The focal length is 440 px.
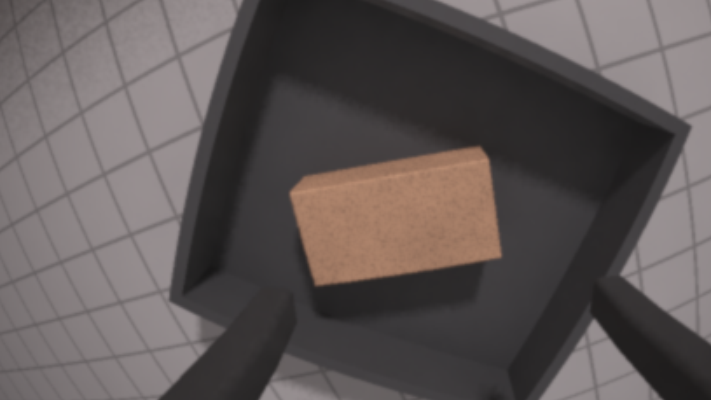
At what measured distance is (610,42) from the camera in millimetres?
172

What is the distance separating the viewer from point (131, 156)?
22.4cm

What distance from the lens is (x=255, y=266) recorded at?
230 millimetres

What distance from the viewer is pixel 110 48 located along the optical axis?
207mm

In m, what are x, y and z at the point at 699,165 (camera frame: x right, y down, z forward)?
(0.182, -0.015, 0.183)

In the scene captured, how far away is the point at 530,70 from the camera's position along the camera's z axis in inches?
7.09

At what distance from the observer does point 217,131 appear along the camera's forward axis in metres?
0.17

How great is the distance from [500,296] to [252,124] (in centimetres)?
15.2

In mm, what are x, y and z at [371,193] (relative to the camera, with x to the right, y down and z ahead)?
(6, -3, 179)

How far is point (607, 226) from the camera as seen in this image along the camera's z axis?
0.18 metres

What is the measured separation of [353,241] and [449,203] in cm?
4.4

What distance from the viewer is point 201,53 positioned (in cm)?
20.1

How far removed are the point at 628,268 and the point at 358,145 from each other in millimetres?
159

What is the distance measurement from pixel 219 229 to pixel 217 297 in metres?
0.04
